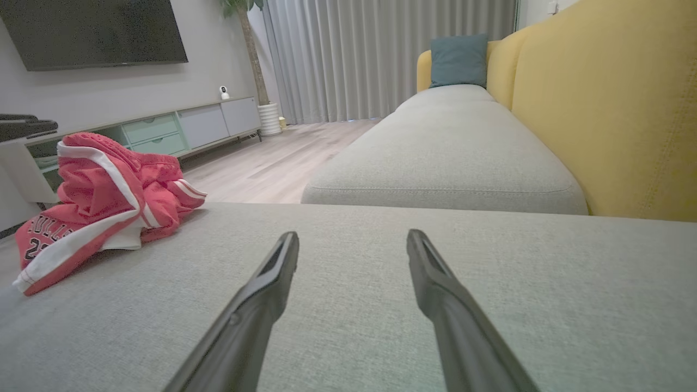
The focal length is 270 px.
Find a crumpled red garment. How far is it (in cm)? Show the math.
Location: (103, 185)
Endpoints: (65, 136), (114, 248)
Span in pixels = sqrt((114 - 65)^2 + (248 - 136)^2) = 122 px
Real span ≈ 14.6 cm
Distance = focal length * real span / span in pixels = 270 * 14.6 / 122 = 32.3 cm
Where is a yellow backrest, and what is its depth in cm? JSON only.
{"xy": [610, 108], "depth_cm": 42.4}
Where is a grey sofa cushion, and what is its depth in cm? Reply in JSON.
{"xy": [490, 283], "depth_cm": 20.2}
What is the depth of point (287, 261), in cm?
9.3
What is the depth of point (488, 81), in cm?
208.0
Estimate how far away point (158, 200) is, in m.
0.360
